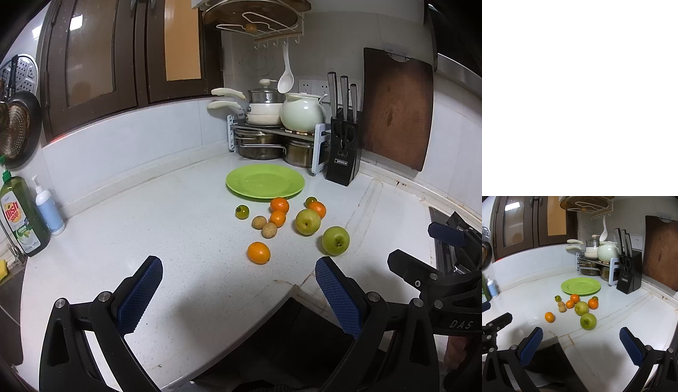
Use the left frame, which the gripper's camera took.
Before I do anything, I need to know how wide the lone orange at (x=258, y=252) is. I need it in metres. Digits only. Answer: 0.040
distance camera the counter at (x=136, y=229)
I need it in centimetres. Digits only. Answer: 37.5
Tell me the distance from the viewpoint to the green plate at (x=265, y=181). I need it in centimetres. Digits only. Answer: 53.5
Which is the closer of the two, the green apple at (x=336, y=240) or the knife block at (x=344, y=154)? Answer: green apple
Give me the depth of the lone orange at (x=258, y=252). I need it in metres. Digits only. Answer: 0.280
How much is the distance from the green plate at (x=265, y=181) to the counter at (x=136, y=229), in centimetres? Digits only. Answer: 37.2
